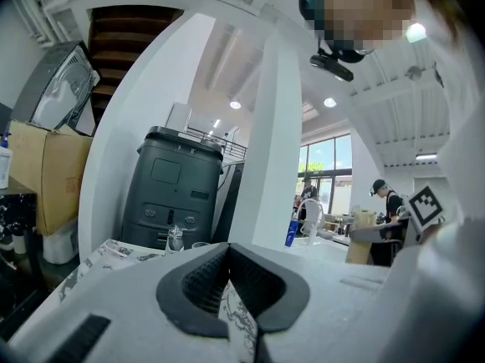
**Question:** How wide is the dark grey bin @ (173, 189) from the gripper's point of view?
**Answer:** 52.5 cm

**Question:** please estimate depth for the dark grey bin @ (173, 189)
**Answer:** 68.2 cm

